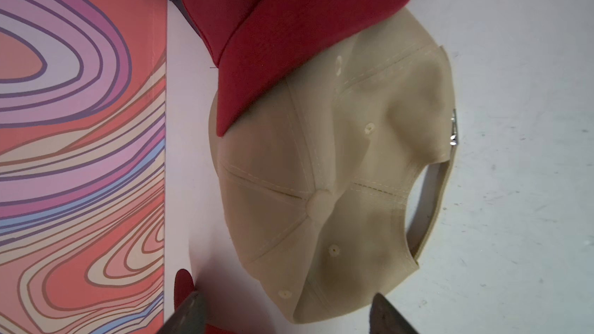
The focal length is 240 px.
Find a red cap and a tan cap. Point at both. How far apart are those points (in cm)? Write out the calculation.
Red cap: pixel (269, 13), depth ≈ 13.7 cm
Tan cap: pixel (321, 160), depth ≈ 12.2 cm
Difference in the image plane ≈ 8.5 cm
Depth difference = 13.7 - 12.2 = 1.5 cm
Total distance = sqrt(difference in the image plane^2 + depth difference^2) = sqrt(8.5^2 + 1.5^2) = 8.6 cm
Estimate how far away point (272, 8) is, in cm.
13.6
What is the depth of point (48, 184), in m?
0.32
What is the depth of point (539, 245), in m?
0.14
